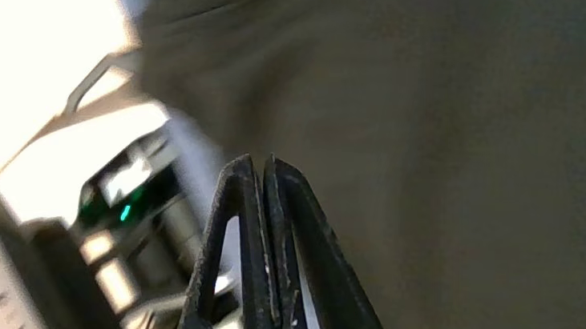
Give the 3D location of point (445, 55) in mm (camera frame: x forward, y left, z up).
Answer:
(168, -45, 33)

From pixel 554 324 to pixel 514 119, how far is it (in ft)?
0.212

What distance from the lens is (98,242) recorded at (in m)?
0.859

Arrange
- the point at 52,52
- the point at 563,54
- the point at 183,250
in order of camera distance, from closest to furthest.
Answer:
the point at 563,54 < the point at 183,250 < the point at 52,52

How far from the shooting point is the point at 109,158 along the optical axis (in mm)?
819

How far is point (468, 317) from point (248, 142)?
0.094m

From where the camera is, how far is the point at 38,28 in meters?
1.350

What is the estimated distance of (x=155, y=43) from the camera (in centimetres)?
19.5

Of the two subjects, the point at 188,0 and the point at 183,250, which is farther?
the point at 183,250

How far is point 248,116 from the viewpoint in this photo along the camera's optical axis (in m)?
0.190

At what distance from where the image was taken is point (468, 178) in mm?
172

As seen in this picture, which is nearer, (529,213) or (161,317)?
(529,213)

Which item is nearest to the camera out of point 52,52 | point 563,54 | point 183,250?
point 563,54

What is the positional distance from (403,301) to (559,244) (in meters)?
0.049

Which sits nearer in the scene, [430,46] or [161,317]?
[430,46]

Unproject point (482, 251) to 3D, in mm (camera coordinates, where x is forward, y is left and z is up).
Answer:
(175, -59, -28)

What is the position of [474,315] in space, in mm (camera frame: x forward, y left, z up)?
(177, -58, -49)

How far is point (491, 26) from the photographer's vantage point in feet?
0.538

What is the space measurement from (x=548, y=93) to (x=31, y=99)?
1.471 metres

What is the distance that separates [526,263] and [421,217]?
3.4 centimetres

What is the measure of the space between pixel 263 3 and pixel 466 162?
8.6cm

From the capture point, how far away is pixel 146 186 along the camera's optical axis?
819 mm

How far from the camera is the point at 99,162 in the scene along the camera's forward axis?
830 millimetres
